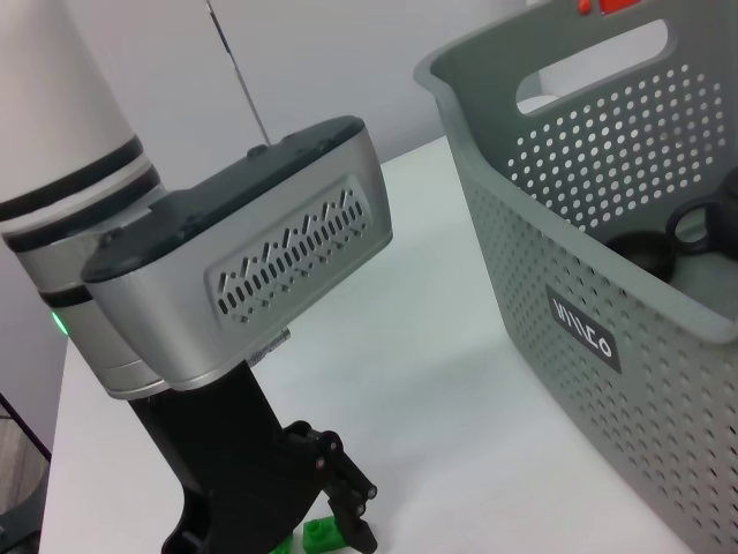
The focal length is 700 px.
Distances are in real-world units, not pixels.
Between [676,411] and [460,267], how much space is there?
313 mm

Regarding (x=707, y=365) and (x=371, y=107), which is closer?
(x=707, y=365)

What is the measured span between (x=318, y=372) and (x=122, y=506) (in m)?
0.158

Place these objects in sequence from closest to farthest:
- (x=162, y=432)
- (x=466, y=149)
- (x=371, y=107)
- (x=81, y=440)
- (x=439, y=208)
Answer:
(x=162, y=432)
(x=466, y=149)
(x=81, y=440)
(x=439, y=208)
(x=371, y=107)

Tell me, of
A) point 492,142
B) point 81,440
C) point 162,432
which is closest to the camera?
point 162,432

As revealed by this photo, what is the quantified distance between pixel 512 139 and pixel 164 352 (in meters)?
0.297

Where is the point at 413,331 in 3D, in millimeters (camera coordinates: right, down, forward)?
(28, 39, 518)

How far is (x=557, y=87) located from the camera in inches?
32.07

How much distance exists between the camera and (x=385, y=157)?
836 mm

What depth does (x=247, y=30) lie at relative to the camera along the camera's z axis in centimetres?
72.7

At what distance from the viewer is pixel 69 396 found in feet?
1.990

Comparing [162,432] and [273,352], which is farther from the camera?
[273,352]

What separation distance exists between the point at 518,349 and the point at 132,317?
0.951 ft

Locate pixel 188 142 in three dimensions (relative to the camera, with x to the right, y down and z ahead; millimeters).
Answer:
(-202, -148, 757)

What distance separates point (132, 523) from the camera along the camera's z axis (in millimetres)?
453

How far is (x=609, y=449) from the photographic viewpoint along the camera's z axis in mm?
352

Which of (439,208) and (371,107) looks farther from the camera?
(371,107)

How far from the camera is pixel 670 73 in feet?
1.530

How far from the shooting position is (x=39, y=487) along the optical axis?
1.534m

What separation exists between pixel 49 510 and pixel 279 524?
0.881 feet

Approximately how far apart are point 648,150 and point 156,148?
499mm

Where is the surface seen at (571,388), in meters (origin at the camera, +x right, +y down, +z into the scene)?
(0.101, 0.056, 0.364)

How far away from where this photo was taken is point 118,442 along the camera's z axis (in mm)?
528
